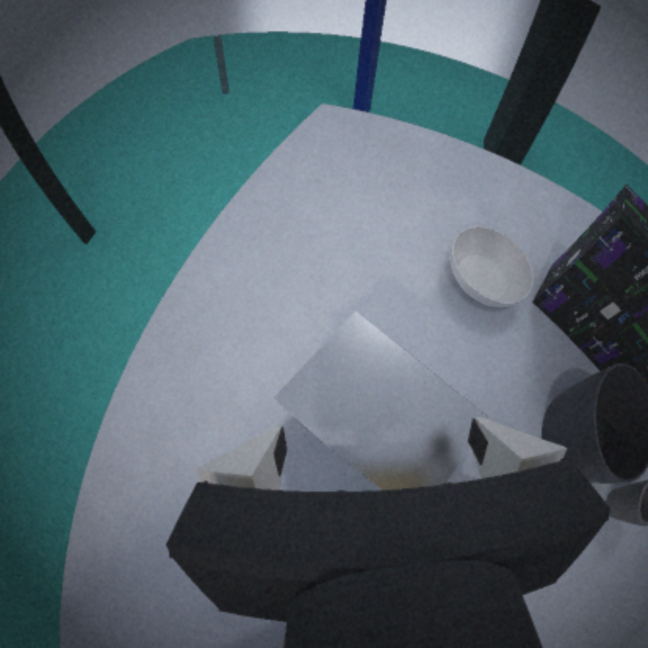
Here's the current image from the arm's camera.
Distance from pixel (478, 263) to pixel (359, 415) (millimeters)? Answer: 216 millimetres
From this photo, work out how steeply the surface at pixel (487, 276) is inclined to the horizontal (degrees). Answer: 0 degrees
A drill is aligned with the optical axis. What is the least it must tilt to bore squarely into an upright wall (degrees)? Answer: 66 degrees
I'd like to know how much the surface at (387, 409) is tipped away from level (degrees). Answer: 0 degrees
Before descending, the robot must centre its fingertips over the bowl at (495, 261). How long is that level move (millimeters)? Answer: 199 millimetres
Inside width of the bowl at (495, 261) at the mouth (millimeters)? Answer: 86 millimetres
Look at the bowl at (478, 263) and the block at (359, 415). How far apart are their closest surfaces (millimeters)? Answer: 103 millimetres
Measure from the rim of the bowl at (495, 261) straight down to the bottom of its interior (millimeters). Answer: 27 millimetres
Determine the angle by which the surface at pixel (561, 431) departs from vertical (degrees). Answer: 5 degrees
